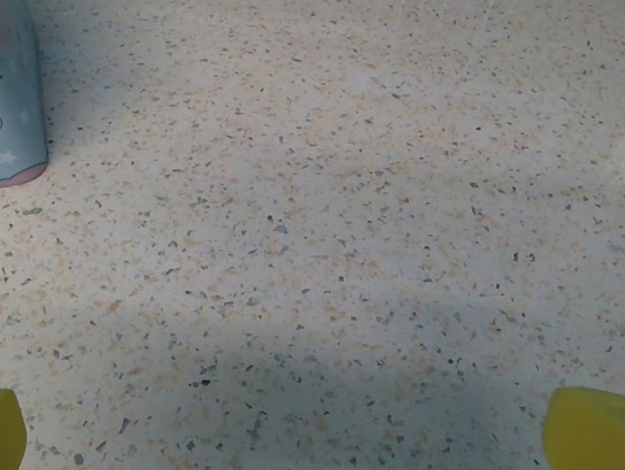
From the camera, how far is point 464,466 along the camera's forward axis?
165mm

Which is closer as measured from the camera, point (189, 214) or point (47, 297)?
point (47, 297)

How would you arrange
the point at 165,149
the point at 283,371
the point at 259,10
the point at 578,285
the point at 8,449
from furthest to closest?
the point at 259,10 → the point at 165,149 → the point at 578,285 → the point at 283,371 → the point at 8,449

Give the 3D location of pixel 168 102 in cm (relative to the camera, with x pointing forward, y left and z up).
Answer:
(25.4, 7.1, 6.6)

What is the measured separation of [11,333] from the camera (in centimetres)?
17.3

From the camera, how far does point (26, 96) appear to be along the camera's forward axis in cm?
19.6

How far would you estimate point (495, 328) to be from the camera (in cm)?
19.6

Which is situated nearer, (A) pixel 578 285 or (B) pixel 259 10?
(A) pixel 578 285

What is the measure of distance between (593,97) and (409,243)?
155 mm

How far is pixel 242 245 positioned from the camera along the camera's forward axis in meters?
0.21

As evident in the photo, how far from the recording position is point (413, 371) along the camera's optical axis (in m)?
0.18

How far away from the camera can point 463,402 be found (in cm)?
17.8

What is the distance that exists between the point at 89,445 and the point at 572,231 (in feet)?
0.66

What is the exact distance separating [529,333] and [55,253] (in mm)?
179

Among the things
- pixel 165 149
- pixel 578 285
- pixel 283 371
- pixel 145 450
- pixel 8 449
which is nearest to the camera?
pixel 8 449

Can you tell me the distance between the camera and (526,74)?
29.8 cm

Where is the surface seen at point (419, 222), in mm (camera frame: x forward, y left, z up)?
(223, -44, 5)

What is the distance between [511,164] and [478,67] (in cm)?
7.6

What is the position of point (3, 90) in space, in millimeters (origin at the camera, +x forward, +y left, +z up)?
(182, 113, 53)

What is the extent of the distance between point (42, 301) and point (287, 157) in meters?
0.12

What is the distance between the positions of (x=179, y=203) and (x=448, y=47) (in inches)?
7.42

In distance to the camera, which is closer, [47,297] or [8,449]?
[8,449]

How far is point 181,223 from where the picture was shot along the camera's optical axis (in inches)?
8.25
